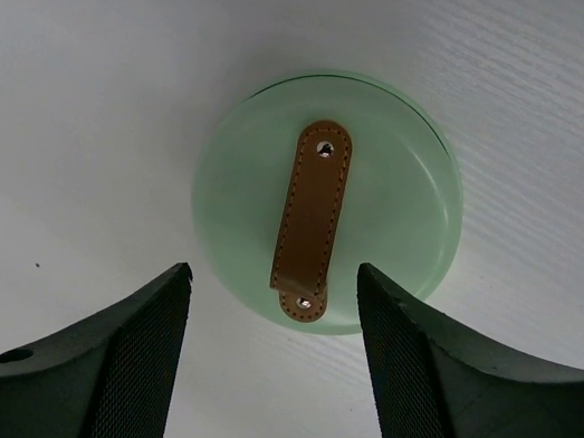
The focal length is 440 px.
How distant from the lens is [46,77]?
18.9cm

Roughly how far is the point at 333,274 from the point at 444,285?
2.07 inches

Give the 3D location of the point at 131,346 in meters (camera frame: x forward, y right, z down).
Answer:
(0.088, -0.033, 0.026)

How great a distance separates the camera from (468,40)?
152 millimetres

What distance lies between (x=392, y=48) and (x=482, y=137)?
0.05 meters

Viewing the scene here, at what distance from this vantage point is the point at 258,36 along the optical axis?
16.5cm

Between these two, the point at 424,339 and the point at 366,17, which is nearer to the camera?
the point at 424,339

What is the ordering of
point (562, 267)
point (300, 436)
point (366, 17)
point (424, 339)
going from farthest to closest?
point (300, 436) → point (562, 267) → point (366, 17) → point (424, 339)

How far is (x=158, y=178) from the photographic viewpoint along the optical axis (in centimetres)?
19.8

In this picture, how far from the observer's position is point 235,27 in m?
0.17

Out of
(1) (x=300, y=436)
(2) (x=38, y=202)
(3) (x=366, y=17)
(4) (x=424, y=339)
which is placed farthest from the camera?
(1) (x=300, y=436)

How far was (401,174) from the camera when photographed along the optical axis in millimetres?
157

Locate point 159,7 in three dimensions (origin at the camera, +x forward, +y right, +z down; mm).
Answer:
(168, -52, -83)

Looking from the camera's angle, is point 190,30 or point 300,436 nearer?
point 190,30

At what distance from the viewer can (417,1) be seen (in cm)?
15.0

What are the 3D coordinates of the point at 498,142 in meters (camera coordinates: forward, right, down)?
(0.163, 0.077, -0.029)

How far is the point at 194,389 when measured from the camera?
9.69 inches

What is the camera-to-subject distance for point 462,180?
0.17m

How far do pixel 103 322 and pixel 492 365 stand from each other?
7.6 centimetres

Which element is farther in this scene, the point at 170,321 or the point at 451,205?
the point at 451,205

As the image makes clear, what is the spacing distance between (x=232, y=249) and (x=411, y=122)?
85mm

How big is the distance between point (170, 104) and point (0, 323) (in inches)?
7.24

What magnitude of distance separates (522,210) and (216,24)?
139 millimetres
